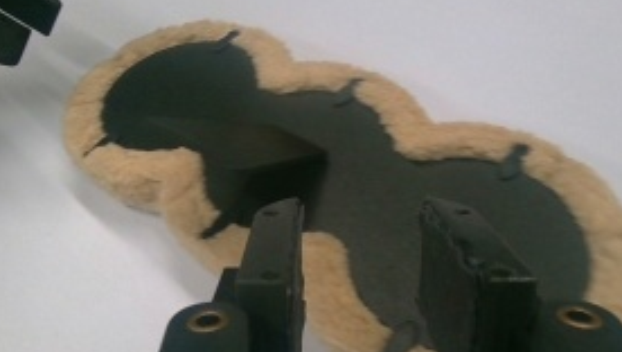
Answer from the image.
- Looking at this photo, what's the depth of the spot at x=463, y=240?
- 85 millimeters, roughly.
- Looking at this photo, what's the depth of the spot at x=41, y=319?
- 228 millimeters, roughly.
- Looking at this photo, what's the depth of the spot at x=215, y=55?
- 292 millimeters, roughly.
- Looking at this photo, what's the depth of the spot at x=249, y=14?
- 374 millimeters, roughly.
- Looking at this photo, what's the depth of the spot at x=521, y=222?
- 197 millimeters, roughly.
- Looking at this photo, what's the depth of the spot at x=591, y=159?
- 252 millimeters, roughly.
